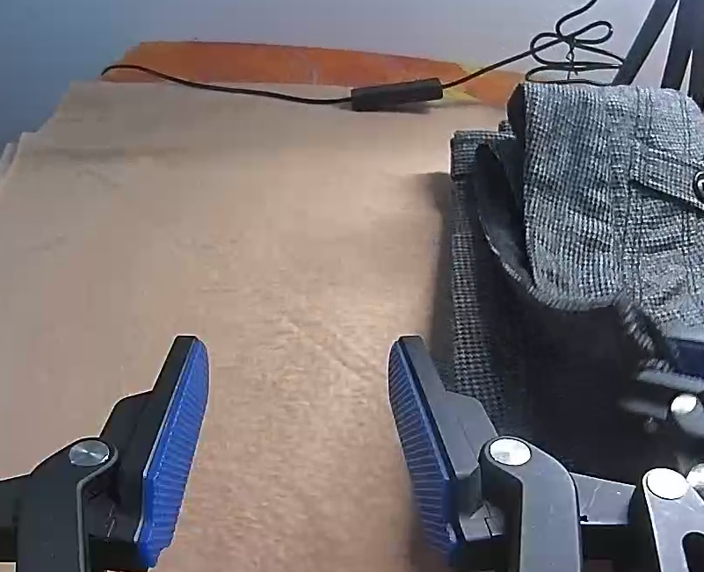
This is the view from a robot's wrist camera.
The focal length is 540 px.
Operator: The spot at [489, 271] — depth? Use a full sentence.
Robot: Looking through the camera, the spot at [489, 271] is about 24.8 centimeters away.
Operator: How far do you reckon the spot at [489, 271] is from the spot at [587, 264]? Use a full sentence.
Robot: The segment joining the spot at [489, 271] and the spot at [587, 264] has a length of 4.6 centimeters.
Operator: Distance of the spot at [587, 264] from camera < 50 centimeters?
Robot: Yes
